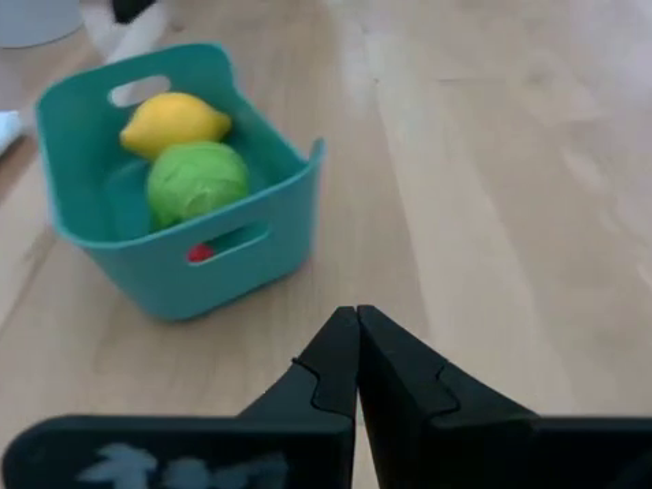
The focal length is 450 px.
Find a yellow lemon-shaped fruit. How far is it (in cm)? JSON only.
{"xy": [174, 120], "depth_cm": 24.3}
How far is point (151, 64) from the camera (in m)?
0.255
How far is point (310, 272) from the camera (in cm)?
21.4
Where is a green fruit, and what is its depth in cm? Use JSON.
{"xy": [197, 178], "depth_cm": 20.6}
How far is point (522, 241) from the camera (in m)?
0.216
